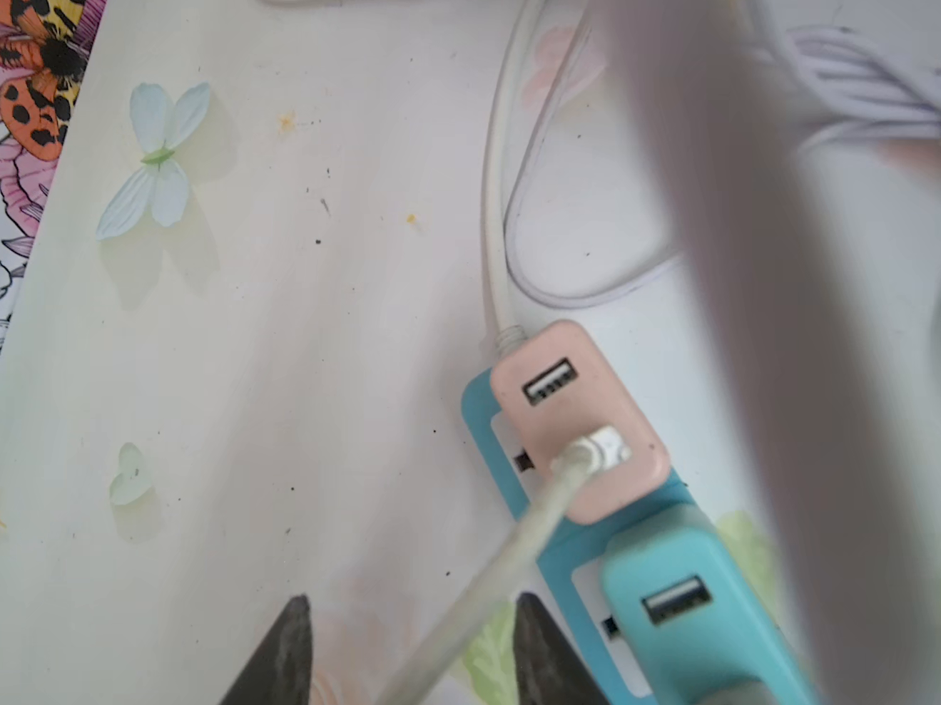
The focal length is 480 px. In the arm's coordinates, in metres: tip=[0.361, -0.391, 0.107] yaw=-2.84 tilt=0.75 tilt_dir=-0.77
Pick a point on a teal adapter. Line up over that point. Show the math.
Teal adapter: at (673, 622)
Spot straight below the gripper: (524, 538)
Gap right in the picture ~ 0.046 m
Gap up in the picture ~ 0.000 m
Picture right, in the arm's axes = (cos(yaw), sin(yaw)) = (cos(-2.84), sin(-2.84)) = (-0.955, -0.297)
Picture up, in the arm's axes = (-sin(yaw), cos(yaw)) = (0.297, -0.955)
Move = gap right * picture right + gap up * picture up = 0.046 * (-0.955, -0.297) + 0.000 * (0.297, -0.955) = (-0.044, -0.014) m
Target = tip + move = (0.361, -0.391) + (-0.044, -0.014) = (0.317, -0.405) m
Distance to move = sqrt((-0.044)**2 + (-0.014)**2) = 0.046 m
Lined up to begin with (within 0.02 m)? 0.046 >= 0.02, so no
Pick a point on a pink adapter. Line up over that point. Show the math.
Pink adapter: at (579, 422)
Spot straight below the gripper: (524, 538)
Gap right in the picture ~ 0.031 m
Gap up in the picture ~ 0.038 m
Picture right, in the arm's axes = (cos(yaw), sin(yaw)) = (cos(-2.84), sin(-2.84)) = (-0.955, -0.297)
Picture up, in the arm's axes = (-sin(yaw), cos(yaw)) = (0.297, -0.955)
Move = gap right * picture right + gap up * picture up = 0.031 * (-0.955, -0.297) + 0.038 * (0.297, -0.955) = (-0.018, -0.045) m
Target = tip + move = (0.361, -0.391) + (-0.018, -0.045) = (0.343, -0.436) m
Distance to move = sqrt((-0.018)**2 + (-0.045)**2) = 0.048 m
Lined up to begin with (within 0.02 m)? 0.048 >= 0.02, so no
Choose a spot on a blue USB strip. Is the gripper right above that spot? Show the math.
Blue USB strip: at (569, 571)
Spot straight below the gripper: (524, 538)
Gap right in the picture ~ 0.021 m
Gap up in the picture ~ -0.003 m
Picture right, in the arm's axes = (cos(yaw), sin(yaw)) = (cos(-2.84), sin(-2.84)) = (-0.955, -0.297)
Picture up, in the arm's axes = (-sin(yaw), cos(yaw)) = (0.297, -0.955)
Move = gap right * picture right + gap up * picture up = 0.021 * (-0.955, -0.297) + (-0.003) * (0.297, -0.955) = (-0.021, -0.003) m
Target = tip + move = (0.361, -0.391) + (-0.021, -0.003) = (0.340, -0.394) m
Distance to move = sqrt((-0.021)**2 + (-0.003)**2) = 0.021 m
Lined up (within 0.02 m)? 0.021 >= 0.02, so no
